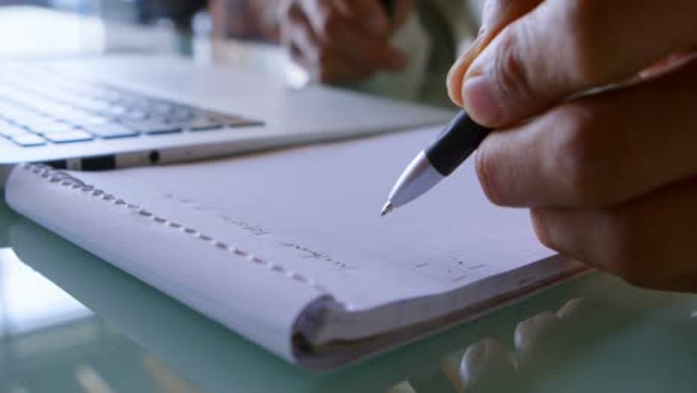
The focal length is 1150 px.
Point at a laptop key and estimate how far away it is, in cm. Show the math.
Location: (157, 127)
Opposite edges: (128, 124), (182, 128)
Span in the image = √((182 - 128)² + (128 - 124)²) = 54 px
Physical span ≈ 2.2 cm
Distance from the camera = focal length × physical span / span in the image = 1150 × 2.2 / 54 = 46.9 cm
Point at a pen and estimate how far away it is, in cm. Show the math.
Location: (437, 160)
Opposite edges: (383, 212), (477, 124)
Span in the image = √((477 - 383)² + (212 - 124)²) = 129 px
Physical span ≈ 3.9 cm
Distance from the camera = focal length × physical span / span in the image = 1150 × 3.9 / 129 = 34.8 cm
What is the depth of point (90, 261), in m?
0.364
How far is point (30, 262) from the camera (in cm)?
36.7
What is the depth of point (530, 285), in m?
0.345
